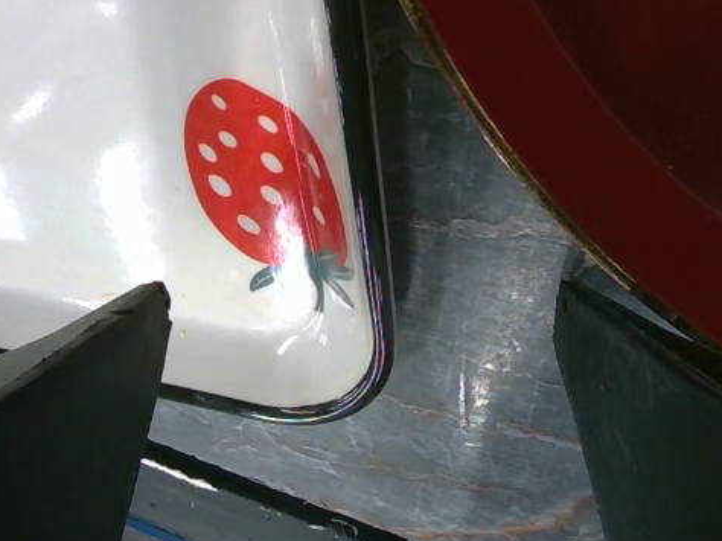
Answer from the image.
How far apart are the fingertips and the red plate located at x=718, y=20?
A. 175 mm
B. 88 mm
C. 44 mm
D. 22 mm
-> B
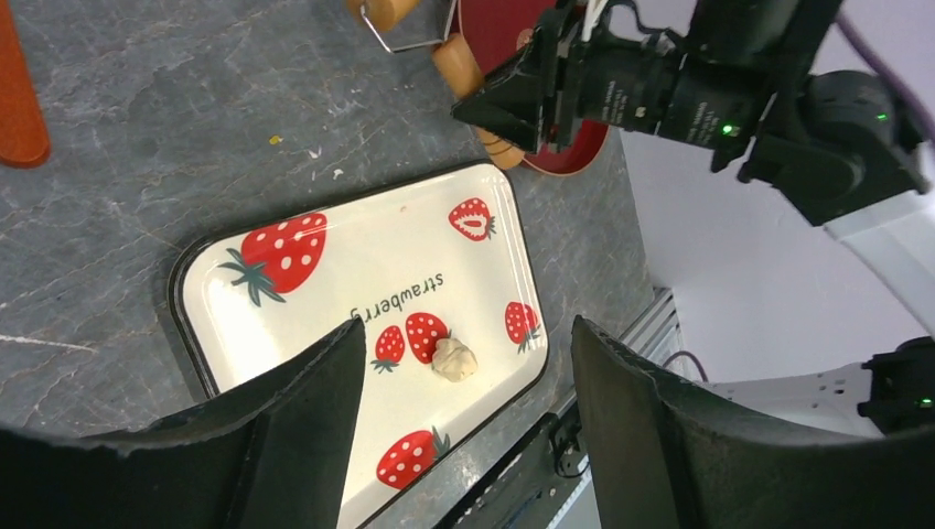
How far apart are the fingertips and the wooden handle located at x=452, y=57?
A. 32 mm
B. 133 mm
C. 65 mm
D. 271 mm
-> D
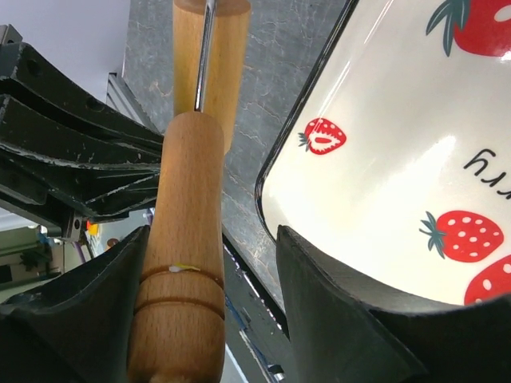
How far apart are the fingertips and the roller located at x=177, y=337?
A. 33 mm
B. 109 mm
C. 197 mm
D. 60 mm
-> D
